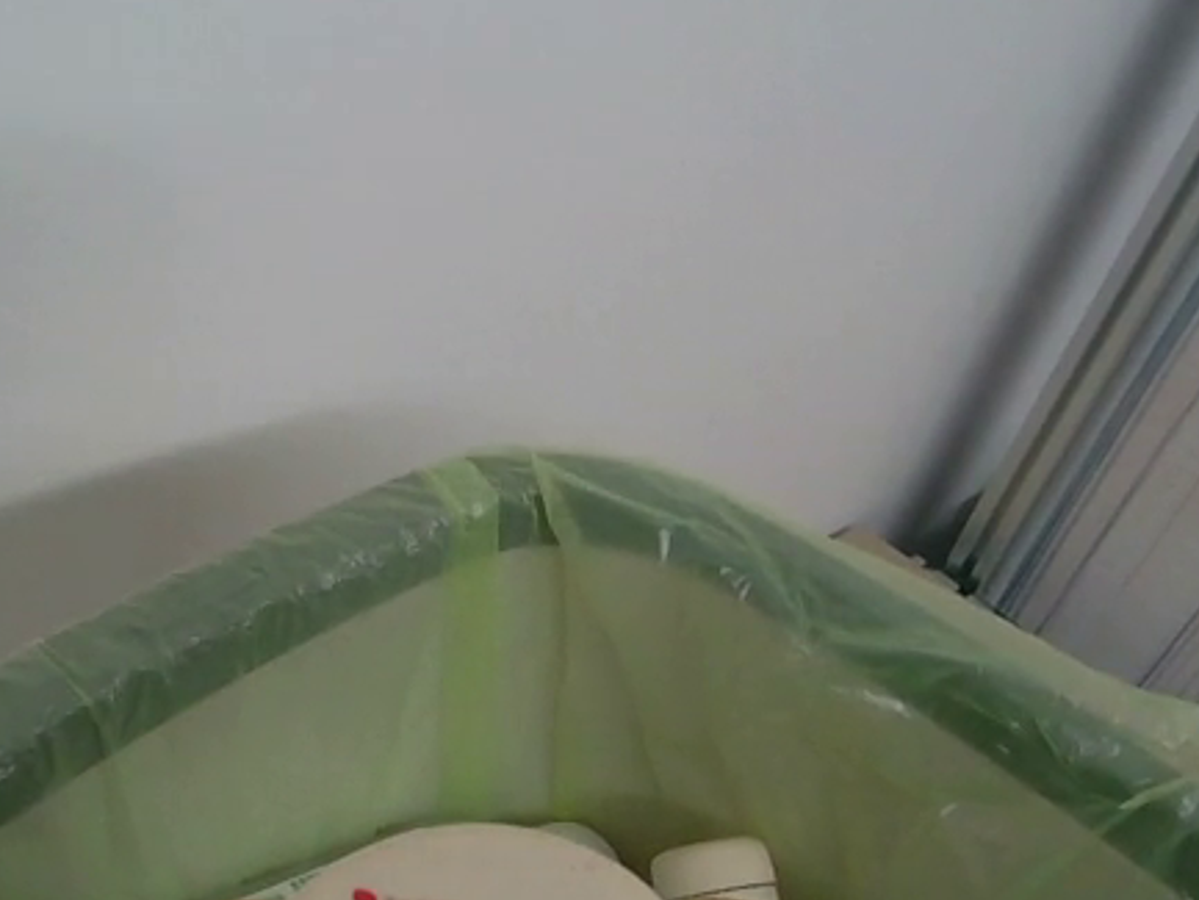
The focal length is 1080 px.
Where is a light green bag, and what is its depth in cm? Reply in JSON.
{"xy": [508, 638], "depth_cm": 28.5}
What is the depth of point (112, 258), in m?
0.317
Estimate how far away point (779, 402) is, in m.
0.614
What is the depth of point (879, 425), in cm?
71.6
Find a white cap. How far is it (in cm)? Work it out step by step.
Location: (729, 868)
Endpoints: (652, 870), (773, 870)
Size in the image = 773 - 652 = 121 px
True size ≈ 3.1 cm
Depth = focal length × true size / size in the image = 1080 × 3.1 / 121 = 27.7 cm
